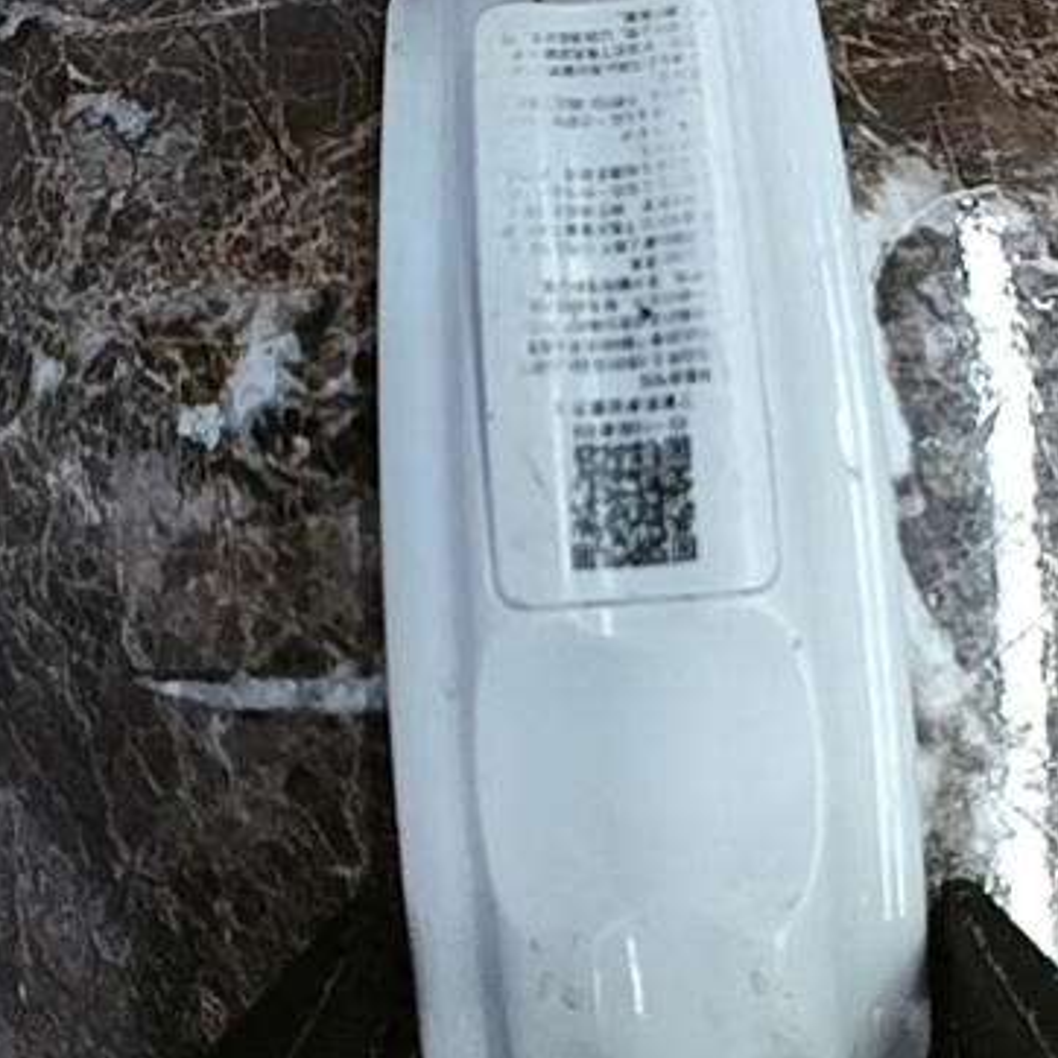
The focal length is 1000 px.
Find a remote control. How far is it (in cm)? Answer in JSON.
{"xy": [653, 787], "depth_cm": 8.0}
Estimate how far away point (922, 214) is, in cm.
11.4
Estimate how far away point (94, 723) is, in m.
0.102
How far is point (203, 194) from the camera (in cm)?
11.7
